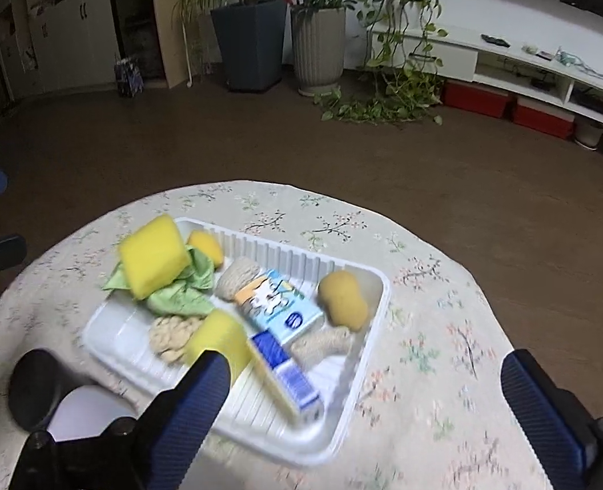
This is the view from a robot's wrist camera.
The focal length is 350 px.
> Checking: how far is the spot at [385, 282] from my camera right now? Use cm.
Depth: 32.2 centimeters.
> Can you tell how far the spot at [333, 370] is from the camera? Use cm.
I'd estimate 29.4 centimeters.
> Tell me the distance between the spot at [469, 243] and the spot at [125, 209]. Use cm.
Estimated: 93.6 centimeters.
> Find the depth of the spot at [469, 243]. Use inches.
39.1 inches, roughly.
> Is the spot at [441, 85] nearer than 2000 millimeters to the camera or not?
yes
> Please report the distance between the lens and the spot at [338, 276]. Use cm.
Somewhere near 32.4 centimeters.
